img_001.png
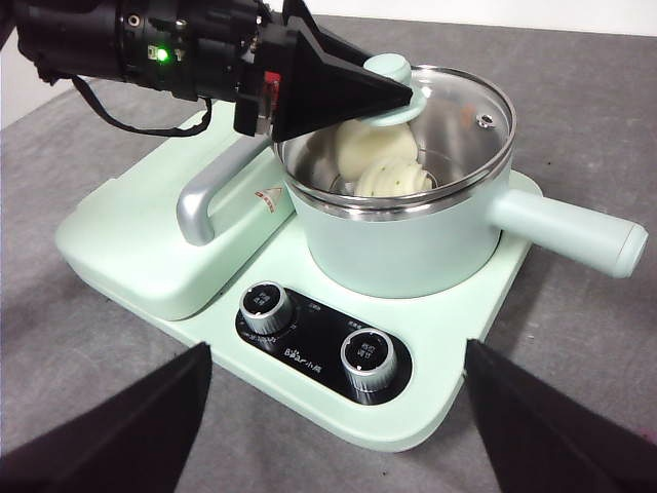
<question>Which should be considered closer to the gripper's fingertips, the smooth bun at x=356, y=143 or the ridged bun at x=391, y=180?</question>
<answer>The ridged bun.</answer>
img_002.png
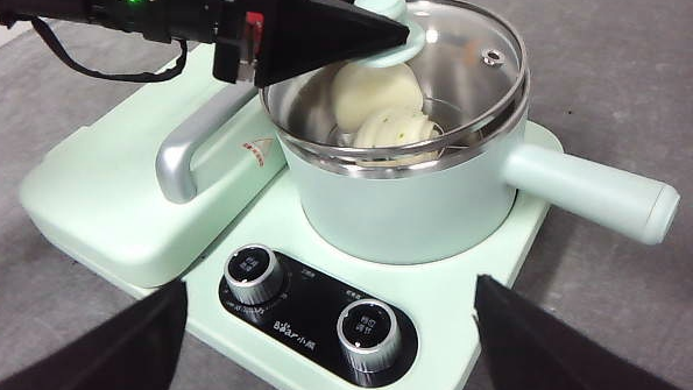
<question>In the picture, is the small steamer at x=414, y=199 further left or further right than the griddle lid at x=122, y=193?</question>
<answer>Right.</answer>
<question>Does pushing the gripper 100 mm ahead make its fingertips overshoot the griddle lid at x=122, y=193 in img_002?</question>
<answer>No.</answer>
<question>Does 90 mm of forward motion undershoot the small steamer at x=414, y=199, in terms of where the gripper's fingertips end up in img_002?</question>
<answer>Yes.</answer>
